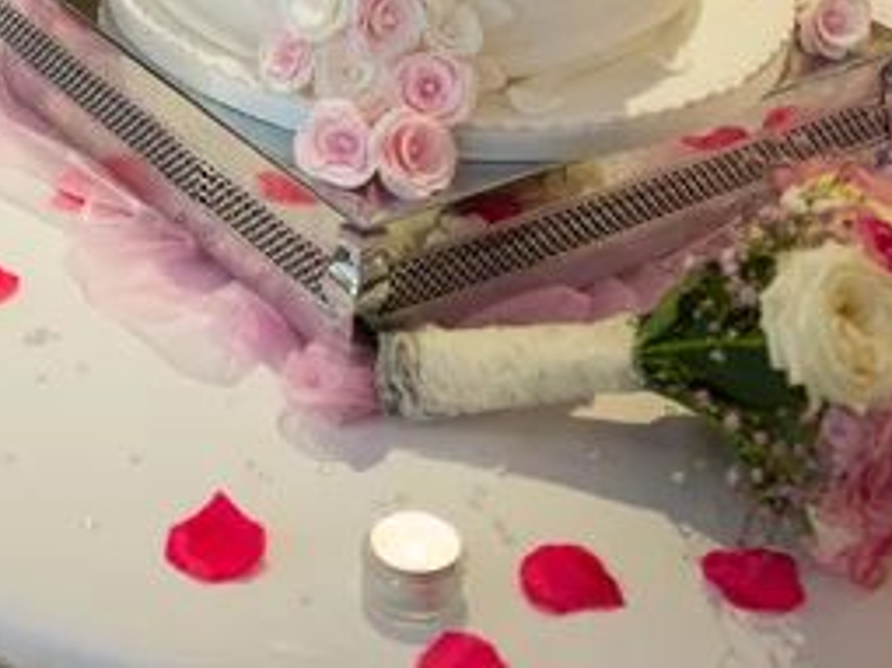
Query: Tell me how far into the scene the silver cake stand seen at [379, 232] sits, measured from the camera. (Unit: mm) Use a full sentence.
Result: Looking through the camera, the silver cake stand seen at [379, 232] is about 1475 mm away.
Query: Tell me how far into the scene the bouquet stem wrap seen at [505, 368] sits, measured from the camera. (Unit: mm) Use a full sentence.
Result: Looking through the camera, the bouquet stem wrap seen at [505, 368] is about 1442 mm away.
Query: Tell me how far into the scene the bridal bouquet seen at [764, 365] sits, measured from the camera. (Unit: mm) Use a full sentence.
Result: Looking through the camera, the bridal bouquet seen at [764, 365] is about 1373 mm away.
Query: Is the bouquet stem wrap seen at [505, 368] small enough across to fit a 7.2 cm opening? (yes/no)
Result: yes
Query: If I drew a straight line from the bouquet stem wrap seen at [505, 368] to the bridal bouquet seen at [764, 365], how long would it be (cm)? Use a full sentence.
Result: The bouquet stem wrap seen at [505, 368] and the bridal bouquet seen at [764, 365] are 11.9 cm apart.
